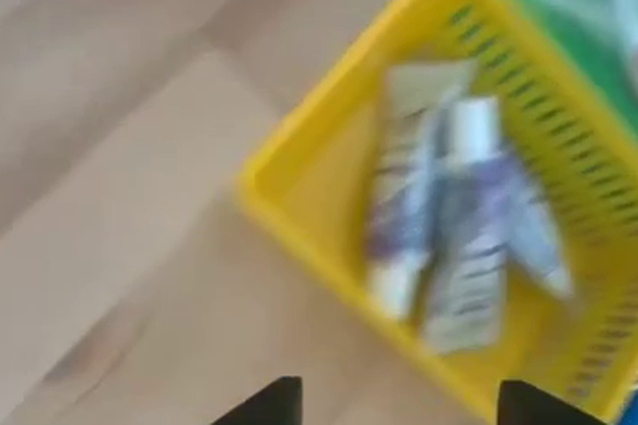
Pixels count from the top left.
Query: How far does the camera sit from the yellow tray? Answer in m. Digits only.
Result: 0.241
Query: How wide do my fingers need to spread to hold the small white toothpaste tube at 464,298? Answer in m. Digits only.
Result: 0.024
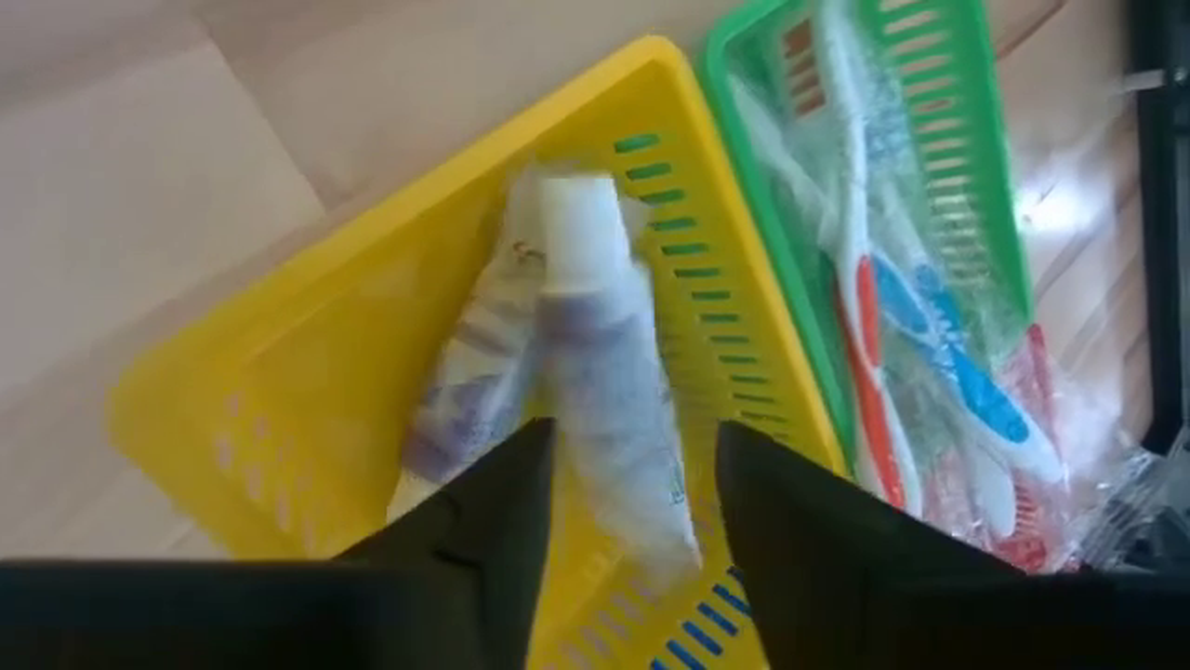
Query: How far does the camera sit from the white cap at 588,248? Answer in m. Digits only.
Result: 0.130
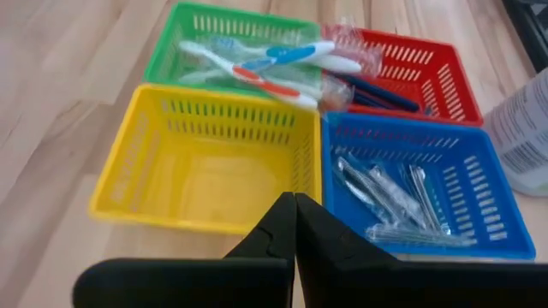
Query: How far does the camera sit from the toothbrush at 289,95? Answer in m. Digits only.
Result: 0.225
